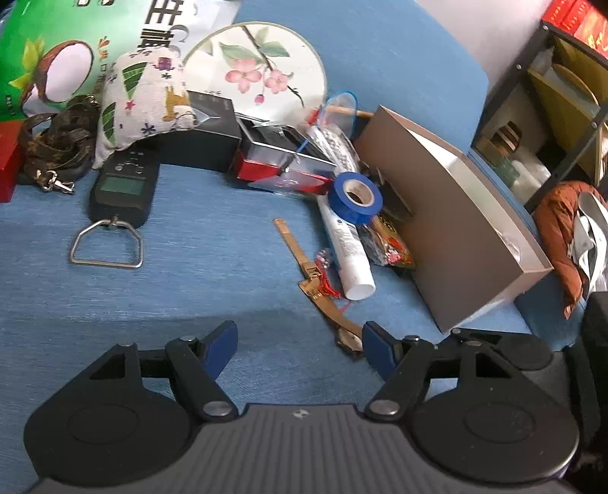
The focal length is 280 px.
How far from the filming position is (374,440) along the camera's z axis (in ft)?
0.157

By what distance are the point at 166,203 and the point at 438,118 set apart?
19.65 inches

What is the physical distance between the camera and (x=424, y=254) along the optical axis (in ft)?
0.994

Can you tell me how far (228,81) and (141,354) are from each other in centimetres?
32.4

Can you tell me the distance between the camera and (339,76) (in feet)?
1.105

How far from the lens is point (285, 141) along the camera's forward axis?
29.3 cm

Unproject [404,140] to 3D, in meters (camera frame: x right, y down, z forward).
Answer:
(0.134, -0.150, 0.323)

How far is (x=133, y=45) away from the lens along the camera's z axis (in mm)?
198

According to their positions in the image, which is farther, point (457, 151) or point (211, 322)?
point (457, 151)

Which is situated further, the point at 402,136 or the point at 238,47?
the point at 402,136

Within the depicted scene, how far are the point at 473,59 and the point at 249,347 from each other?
673 millimetres

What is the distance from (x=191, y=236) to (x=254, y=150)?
0.097 metres

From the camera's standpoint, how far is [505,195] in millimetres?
472

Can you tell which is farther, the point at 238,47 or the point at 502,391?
the point at 238,47

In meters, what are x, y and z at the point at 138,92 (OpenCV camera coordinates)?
(-0.124, -0.126, 0.164)

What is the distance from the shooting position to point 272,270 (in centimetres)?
21.9

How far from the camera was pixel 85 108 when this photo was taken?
191mm

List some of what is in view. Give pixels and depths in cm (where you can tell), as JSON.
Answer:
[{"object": "open grey box", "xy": [456, 228], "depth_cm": 26.6}, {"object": "gold watch", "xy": [329, 307], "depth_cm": 22.1}, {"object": "white tube", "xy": [348, 243], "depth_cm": 25.6}, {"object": "blue cloth", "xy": [190, 289], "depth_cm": 17.2}, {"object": "blue tape roll", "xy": [355, 198]}]
